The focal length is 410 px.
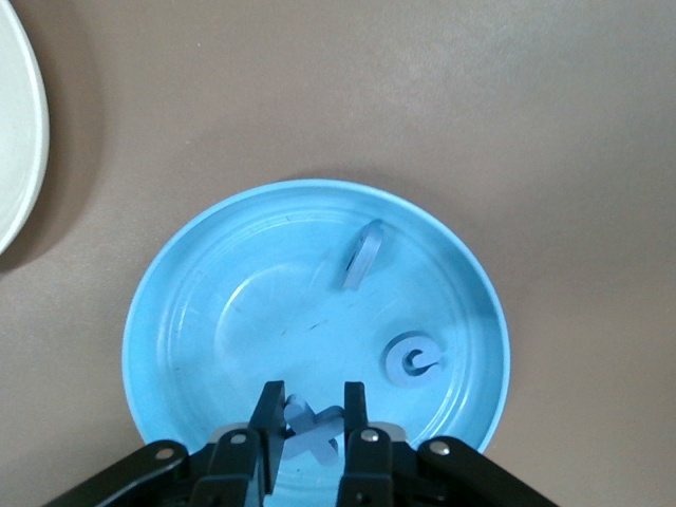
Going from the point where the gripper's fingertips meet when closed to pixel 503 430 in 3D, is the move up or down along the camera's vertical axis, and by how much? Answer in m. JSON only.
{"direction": "down", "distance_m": 0.047}

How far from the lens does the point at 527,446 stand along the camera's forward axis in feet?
0.819

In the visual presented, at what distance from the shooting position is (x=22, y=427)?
24.5 centimetres

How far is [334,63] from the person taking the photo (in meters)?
0.205

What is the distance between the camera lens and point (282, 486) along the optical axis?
235 mm

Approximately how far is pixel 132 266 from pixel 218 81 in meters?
0.110

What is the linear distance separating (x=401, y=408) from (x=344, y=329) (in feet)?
0.188

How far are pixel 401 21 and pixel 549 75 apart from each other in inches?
3.16

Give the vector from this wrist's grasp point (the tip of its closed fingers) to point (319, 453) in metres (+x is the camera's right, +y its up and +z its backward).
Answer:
(0.002, -0.022, -0.004)

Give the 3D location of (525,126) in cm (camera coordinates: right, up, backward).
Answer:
(9.7, 6.7, -21.2)

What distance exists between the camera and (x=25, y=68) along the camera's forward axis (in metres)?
0.186

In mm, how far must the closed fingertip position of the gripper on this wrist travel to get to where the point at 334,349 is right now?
65

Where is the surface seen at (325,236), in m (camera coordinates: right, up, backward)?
(-0.008, 0.010, -0.214)

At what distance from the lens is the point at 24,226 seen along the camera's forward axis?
0.221m

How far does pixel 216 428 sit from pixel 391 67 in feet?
0.714

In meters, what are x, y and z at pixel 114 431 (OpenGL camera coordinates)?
(-0.137, -0.107, -0.246)

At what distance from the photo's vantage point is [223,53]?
8.04 inches

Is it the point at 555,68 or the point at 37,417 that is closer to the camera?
the point at 555,68

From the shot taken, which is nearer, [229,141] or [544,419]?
[229,141]

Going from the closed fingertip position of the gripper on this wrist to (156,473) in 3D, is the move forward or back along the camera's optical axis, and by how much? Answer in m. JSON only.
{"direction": "back", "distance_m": 0.063}

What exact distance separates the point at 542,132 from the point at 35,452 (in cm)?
34.8

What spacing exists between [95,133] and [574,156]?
25.2cm

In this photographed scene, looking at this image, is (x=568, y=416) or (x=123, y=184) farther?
(x=568, y=416)

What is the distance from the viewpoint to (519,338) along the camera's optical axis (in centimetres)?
23.5

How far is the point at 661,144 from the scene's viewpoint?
0.214m
